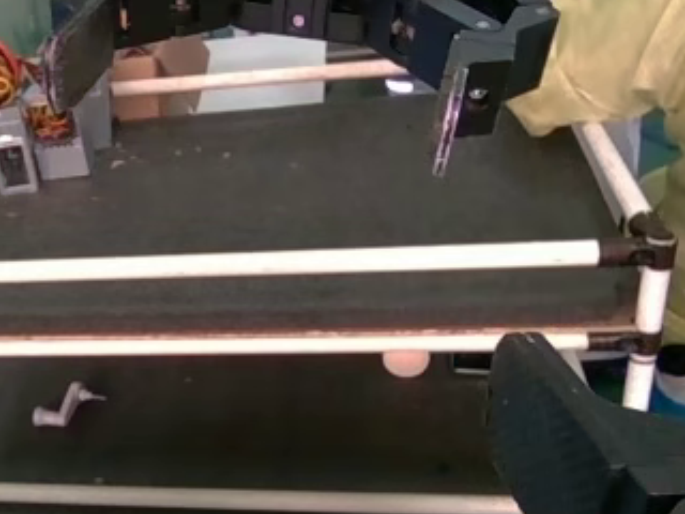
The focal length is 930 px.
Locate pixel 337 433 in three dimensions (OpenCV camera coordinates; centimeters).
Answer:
(-1.2, 27.2, 145.2)

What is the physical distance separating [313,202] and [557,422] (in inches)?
45.93

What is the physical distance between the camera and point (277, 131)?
158.4 cm

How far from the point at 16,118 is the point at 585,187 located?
838mm

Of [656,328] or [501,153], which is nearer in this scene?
[656,328]

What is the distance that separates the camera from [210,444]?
141.4 cm

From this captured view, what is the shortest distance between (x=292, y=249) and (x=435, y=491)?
1.363ft

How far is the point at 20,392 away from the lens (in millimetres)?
1501

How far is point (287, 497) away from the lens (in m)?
1.299

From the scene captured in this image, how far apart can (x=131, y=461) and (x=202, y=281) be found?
39.3cm

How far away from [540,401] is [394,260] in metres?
0.941

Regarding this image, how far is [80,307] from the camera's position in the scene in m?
1.140

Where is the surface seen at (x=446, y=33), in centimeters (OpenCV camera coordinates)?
(2.8, -6.4, 28.6)

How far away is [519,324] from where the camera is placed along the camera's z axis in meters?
1.125

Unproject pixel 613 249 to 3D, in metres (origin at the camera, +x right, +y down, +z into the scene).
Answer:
(0.277, -0.006, 1.075)

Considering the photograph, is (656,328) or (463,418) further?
(463,418)

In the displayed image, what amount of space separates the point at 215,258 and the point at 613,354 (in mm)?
524

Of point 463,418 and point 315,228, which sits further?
point 463,418

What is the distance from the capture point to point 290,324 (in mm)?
1119

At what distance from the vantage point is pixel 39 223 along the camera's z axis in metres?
1.322

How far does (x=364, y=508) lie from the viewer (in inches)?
50.52
